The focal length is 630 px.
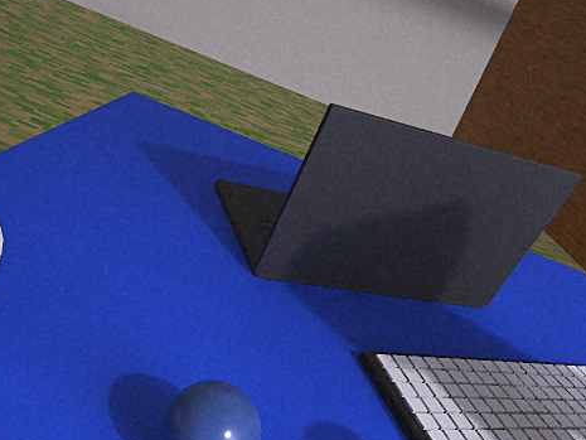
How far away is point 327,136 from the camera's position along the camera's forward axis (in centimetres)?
59.0

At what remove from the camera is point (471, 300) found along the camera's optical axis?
0.797 metres

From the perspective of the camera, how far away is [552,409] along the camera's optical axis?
0.622 metres

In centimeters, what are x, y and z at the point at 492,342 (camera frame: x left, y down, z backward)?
(-23.6, 14.5, -74.2)

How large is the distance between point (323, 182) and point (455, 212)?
169 mm

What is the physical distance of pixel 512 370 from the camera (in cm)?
66.5

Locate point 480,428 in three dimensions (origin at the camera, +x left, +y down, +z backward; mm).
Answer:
(-166, 184, -553)

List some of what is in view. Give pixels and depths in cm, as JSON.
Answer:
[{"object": "keyboard", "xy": [527, 410], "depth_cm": 60.4}, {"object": "laptop", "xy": [397, 212], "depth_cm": 67.1}, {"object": "ball", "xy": [209, 433], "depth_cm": 37.9}]

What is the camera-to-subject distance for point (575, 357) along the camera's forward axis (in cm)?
78.6

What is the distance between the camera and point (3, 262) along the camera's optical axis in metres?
0.545

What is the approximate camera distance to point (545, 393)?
0.644 metres

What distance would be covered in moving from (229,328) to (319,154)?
18.5 cm

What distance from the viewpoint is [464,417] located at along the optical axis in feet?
1.823
